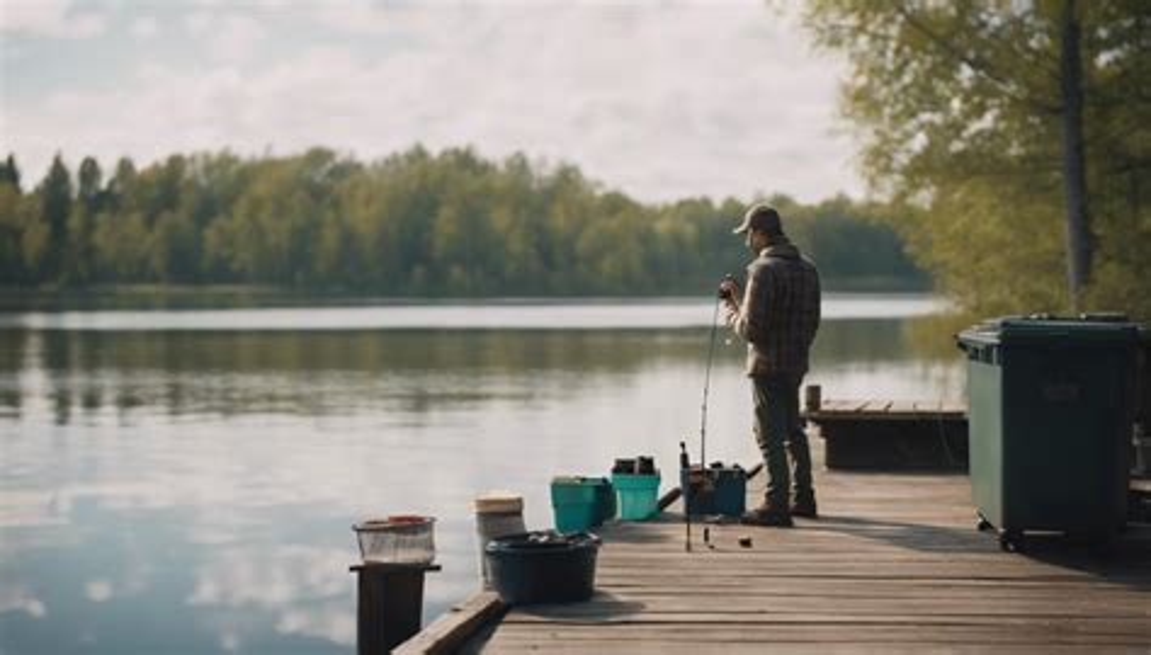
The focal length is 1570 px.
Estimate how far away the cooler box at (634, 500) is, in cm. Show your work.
Opposite edges: (610, 482), (660, 482)
Real size ~ 29.1 cm
Apparent size = 660 - 610 = 50 px
Distance from the camera = focal length * real size / apparent size = 1570 * 29.1 / 50 = 913.7 cm
